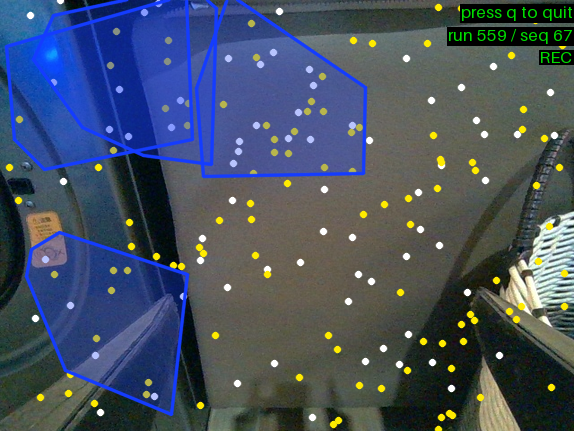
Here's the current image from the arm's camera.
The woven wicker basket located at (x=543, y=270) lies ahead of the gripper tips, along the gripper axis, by 209 mm.
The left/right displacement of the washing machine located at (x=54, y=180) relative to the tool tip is 217 mm left.
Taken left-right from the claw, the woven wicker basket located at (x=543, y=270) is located 250 mm right.
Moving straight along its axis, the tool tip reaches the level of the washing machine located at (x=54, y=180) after 215 mm.
